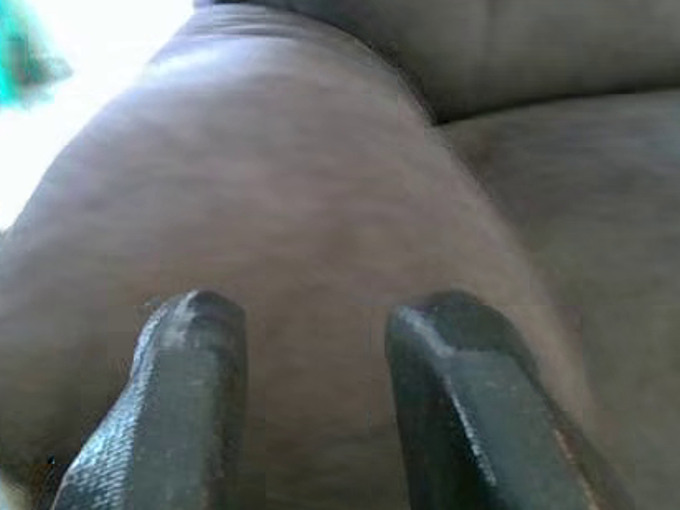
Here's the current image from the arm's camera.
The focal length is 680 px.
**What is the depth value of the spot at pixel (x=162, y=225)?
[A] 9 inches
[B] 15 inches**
A

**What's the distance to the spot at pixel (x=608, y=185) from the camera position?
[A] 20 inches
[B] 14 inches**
A

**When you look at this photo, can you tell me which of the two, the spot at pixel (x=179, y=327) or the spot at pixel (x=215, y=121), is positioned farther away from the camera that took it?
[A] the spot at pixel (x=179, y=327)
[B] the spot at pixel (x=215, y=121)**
B

